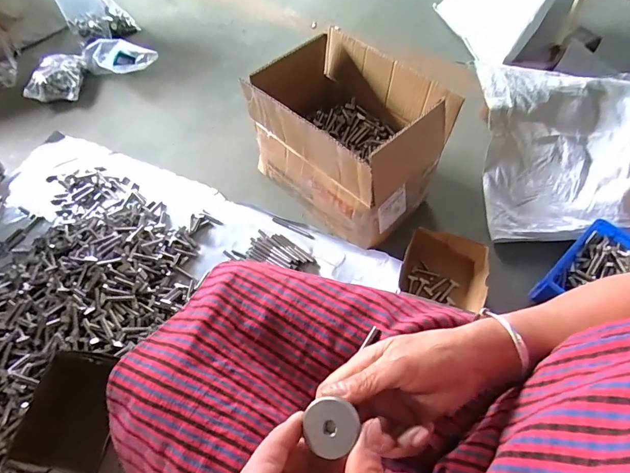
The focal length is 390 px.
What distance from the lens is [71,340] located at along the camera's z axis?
2.124 feet

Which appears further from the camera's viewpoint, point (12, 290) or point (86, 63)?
point (86, 63)

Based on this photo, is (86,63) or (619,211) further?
(86,63)

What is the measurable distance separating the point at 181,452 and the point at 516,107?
0.96 metres

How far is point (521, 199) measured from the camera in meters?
0.88

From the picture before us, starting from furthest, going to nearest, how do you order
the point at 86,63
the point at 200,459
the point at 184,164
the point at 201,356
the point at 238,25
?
the point at 238,25 → the point at 86,63 → the point at 184,164 → the point at 201,356 → the point at 200,459

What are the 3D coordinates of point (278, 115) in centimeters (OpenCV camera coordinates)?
(-6.7, -21.9, 69.7)

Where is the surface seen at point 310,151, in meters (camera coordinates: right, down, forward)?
(-0.008, -0.155, 0.705)

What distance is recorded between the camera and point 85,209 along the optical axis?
0.91 metres

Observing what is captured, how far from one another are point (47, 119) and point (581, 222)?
1.36 m

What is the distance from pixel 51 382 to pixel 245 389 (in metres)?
0.36

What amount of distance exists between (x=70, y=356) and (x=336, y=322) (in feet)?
1.30

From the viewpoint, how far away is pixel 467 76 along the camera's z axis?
117.6cm

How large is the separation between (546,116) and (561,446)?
91.7 cm

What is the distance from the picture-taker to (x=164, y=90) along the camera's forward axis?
3.801 feet

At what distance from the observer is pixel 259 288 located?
39.4 cm

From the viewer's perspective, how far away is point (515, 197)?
0.88 metres

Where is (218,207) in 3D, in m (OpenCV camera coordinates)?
(-0.227, -0.069, 0.906)

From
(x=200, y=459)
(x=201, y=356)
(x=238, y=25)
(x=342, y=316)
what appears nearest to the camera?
(x=200, y=459)

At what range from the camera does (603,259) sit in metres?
0.70

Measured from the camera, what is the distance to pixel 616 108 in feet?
3.14

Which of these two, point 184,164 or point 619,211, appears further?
point 184,164

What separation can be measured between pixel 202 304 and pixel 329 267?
1.487 feet
